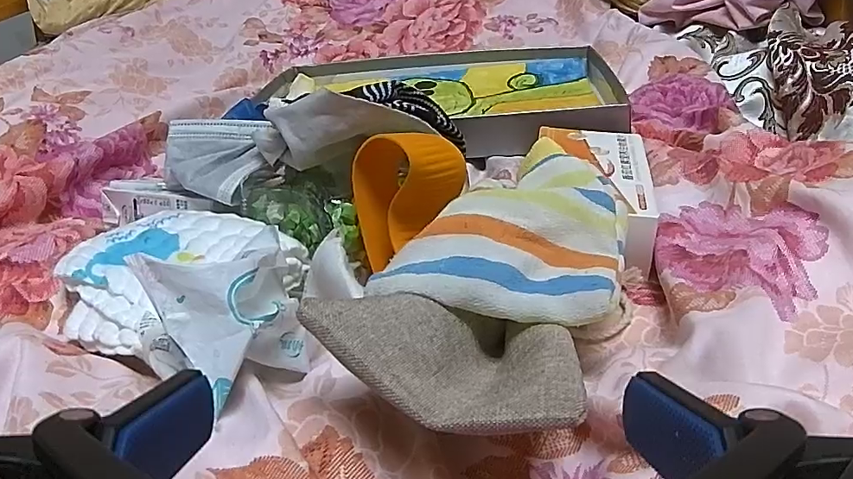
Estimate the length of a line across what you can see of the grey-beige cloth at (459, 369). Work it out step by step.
Actual size ≈ 9.5 cm
Edges: (318, 340), (585, 396)
Size in the image = √((585 − 318)² + (396 − 340)²) = 273 px
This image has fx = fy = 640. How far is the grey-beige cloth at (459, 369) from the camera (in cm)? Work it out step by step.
Distance from the camera = focal length × actual size ÷ size in the image = 640 × 9.5 ÷ 273 = 22.3 cm
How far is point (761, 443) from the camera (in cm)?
7.8
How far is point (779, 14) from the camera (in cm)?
54.8
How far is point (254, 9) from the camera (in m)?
0.85
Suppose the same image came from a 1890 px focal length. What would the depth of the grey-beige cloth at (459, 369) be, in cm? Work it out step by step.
Distance from the camera = focal length × actual size ÷ size in the image = 1890 × 9.5 ÷ 273 = 65.8 cm
